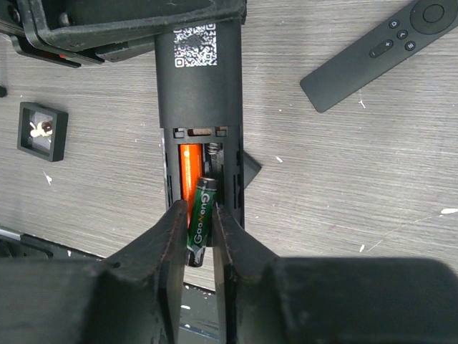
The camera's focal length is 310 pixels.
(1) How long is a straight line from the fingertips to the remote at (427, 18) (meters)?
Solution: 0.260 m.
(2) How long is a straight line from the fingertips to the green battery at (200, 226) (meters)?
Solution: 0.009 m.
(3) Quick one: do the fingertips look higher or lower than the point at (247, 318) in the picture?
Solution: Higher.
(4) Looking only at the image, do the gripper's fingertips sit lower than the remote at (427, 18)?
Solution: Yes.
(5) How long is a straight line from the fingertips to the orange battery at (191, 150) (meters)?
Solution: 0.028 m.
